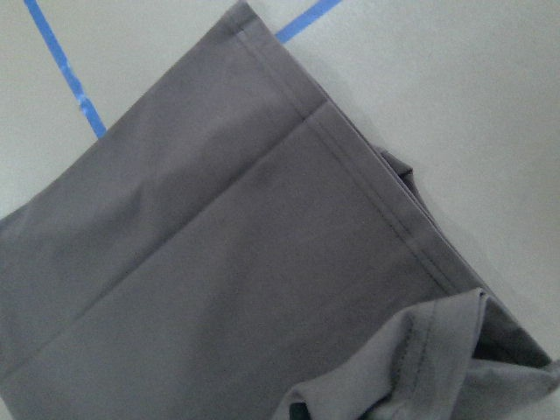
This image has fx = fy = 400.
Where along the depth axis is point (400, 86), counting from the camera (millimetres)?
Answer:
Somewhere near 263 millimetres.
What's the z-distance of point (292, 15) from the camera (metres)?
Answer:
Roughly 0.283 metres.
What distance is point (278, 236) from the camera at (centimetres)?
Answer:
Roughly 27.7 centimetres.
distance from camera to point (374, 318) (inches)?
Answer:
Roughly 9.9 inches from the viewpoint.
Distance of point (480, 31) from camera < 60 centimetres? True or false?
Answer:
True.
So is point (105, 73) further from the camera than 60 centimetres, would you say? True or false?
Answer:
False.
